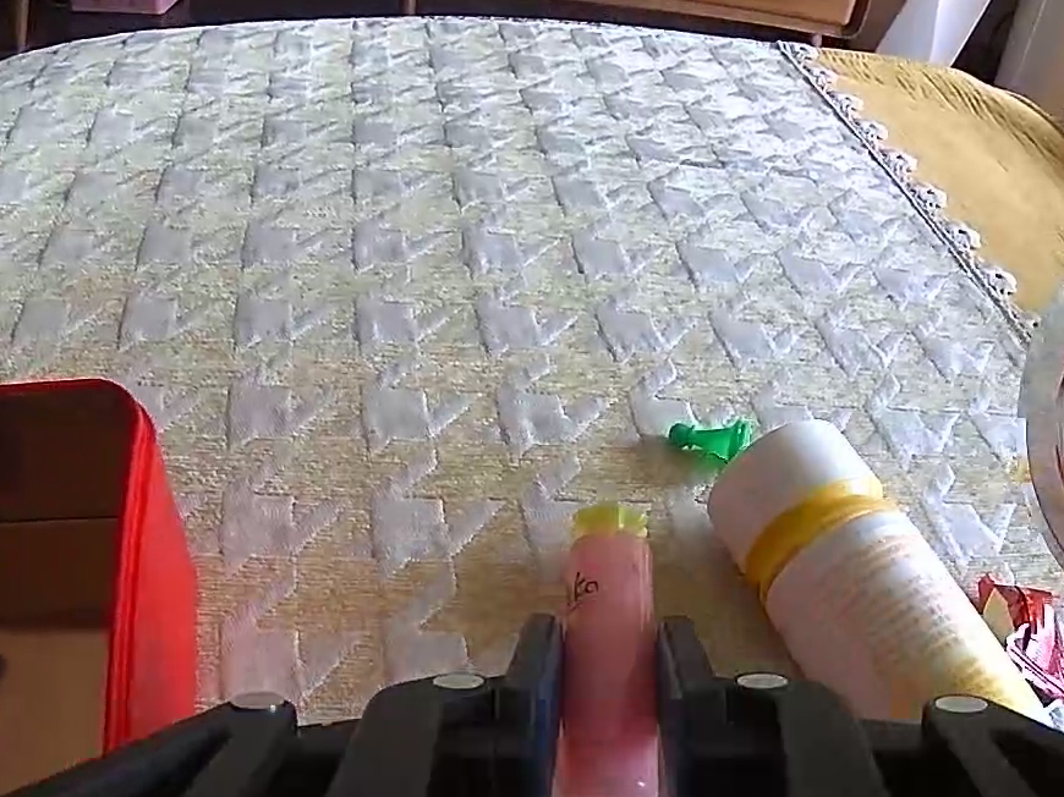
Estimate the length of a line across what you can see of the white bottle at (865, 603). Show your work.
Actual size ≈ 4.5 cm
Opposite edges: (790, 657), (936, 554)
Apparent size = sqrt((936 - 790)^2 + (657 - 554)^2) = 179 px
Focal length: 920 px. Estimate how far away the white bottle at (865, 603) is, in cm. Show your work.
Distance from the camera = focal length * actual size / apparent size = 920 * 4.5 / 179 = 23.1 cm
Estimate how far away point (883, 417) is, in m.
0.319
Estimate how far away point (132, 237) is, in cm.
32.5
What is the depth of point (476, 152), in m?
0.401
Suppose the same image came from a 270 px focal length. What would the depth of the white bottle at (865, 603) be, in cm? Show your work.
Distance from the camera = focal length * actual size / apparent size = 270 * 4.5 / 179 = 6.8 cm
